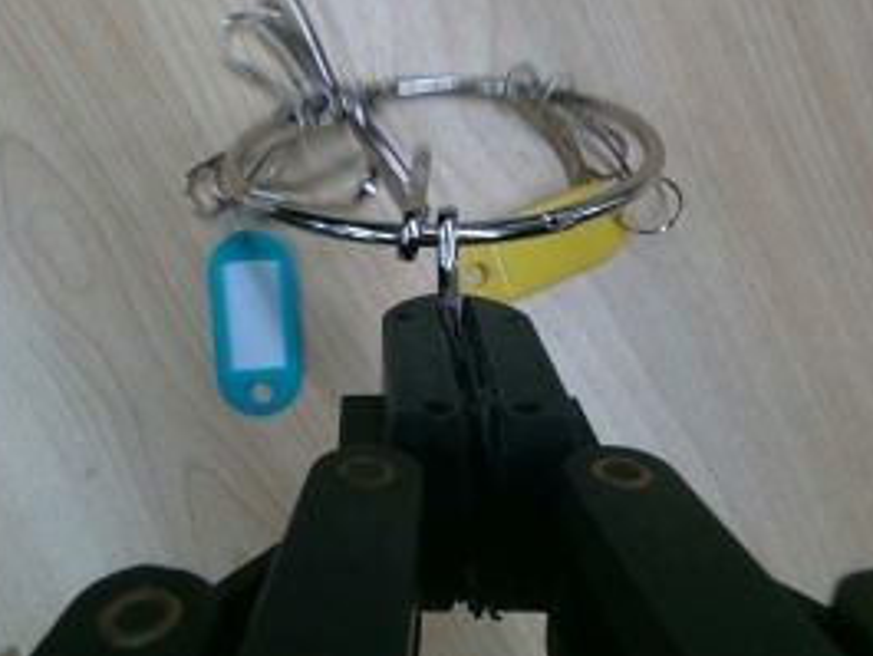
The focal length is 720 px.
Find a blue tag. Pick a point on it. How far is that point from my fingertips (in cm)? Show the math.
Where the fingertips would meet: at (444, 351), depth ≈ 11.2 cm
Blue tag: at (252, 265), depth ≈ 17.7 cm
Ahead = object depth - fingertip depth = 17.7 - 11.2 = 6.5 cm
Right of the fingertips ≈ -4.2 cm
Down from the fingertips ≈ -1.7 cm
Straight-line distance = sqrt(ahead^2 + right^2 + down^2) = sqrt(6.5^2 + (-4.2)^2 + (-1.7)^2) = 7.9 cm
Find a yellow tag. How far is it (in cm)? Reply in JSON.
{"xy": [512, 268], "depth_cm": 18.3}
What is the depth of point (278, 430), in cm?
18.8
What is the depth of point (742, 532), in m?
0.20
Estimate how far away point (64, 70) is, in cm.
17.9
